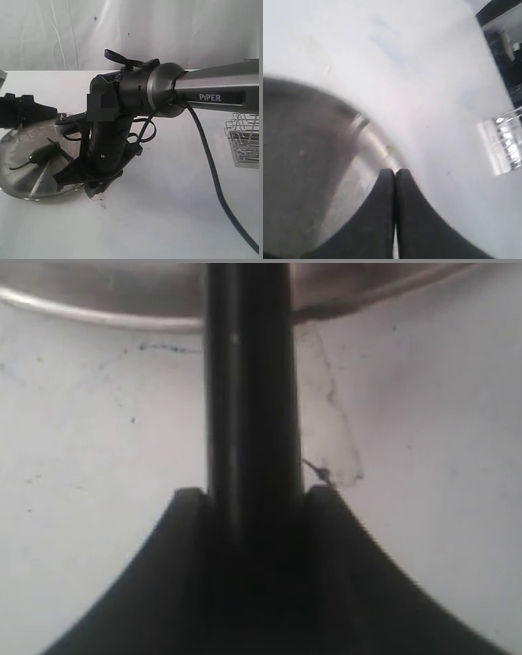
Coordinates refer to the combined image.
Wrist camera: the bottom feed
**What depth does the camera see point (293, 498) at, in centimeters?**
Around 10.9 centimeters

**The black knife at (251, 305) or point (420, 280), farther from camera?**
Point (420, 280)

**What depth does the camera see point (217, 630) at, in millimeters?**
Around 78 millimeters

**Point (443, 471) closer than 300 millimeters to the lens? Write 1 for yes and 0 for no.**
1

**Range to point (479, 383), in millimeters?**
Around 147 millimeters

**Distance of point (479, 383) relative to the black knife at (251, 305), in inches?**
Around 2.6 inches

